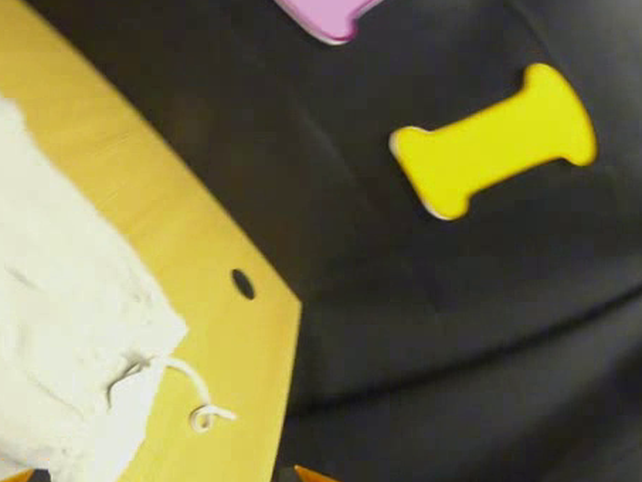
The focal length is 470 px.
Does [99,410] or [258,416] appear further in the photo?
[258,416]

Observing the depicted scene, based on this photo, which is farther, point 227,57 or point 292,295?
point 292,295

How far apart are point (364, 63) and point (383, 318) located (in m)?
0.494

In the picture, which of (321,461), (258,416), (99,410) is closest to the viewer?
(99,410)

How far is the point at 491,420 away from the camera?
70.1cm

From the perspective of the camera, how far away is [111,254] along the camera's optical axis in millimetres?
401

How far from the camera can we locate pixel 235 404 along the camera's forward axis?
0.458 metres

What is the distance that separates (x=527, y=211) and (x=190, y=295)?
21.16 inches

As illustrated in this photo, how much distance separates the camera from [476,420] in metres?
0.707

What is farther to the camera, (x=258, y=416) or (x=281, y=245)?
(x=281, y=245)

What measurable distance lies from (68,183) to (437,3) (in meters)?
0.549

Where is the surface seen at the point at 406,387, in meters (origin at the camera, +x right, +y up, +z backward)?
(0.170, -0.291, -0.789)

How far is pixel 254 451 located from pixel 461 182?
1.628 feet

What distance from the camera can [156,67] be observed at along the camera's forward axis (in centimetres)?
63.0

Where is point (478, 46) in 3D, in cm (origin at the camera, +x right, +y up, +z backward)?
(24.8, 30.8, -57.3)

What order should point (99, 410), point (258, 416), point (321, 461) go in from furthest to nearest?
1. point (321, 461)
2. point (258, 416)
3. point (99, 410)

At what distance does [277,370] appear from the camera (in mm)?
597

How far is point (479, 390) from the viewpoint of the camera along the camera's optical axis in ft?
2.435

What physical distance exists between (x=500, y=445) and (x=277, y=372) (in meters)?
0.433

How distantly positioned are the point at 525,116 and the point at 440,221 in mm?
233

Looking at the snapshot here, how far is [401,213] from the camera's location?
0.712 m

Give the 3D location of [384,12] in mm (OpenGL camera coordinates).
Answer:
(114, 348, -552)

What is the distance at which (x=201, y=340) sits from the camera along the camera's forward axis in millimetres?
468
